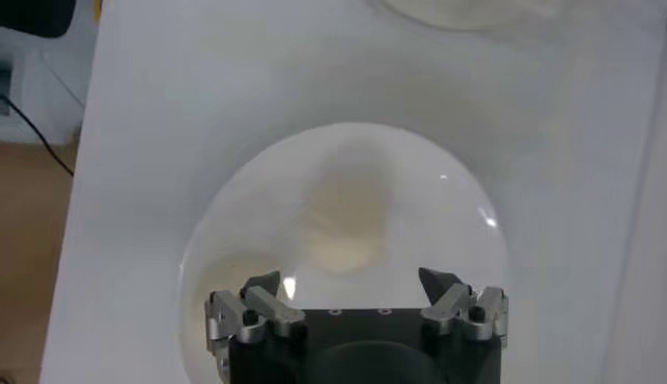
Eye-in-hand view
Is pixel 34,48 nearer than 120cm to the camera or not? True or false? true
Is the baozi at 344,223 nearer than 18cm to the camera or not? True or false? false
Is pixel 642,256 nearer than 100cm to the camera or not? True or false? true
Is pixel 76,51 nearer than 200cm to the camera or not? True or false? true
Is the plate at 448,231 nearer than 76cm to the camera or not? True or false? true
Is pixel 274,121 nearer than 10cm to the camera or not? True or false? false
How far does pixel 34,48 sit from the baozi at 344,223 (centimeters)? 77.4cm
